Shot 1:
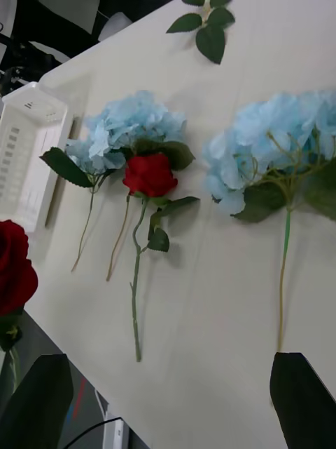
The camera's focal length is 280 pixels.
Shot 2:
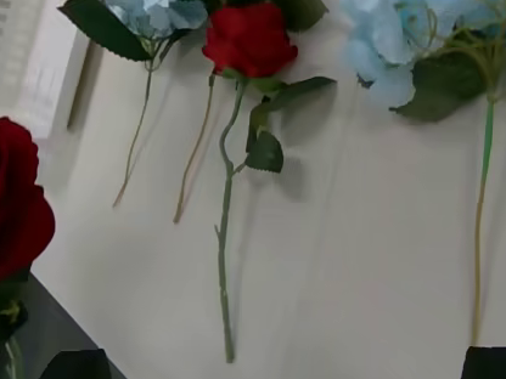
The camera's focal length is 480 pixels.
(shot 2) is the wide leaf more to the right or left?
left
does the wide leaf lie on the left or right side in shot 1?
left
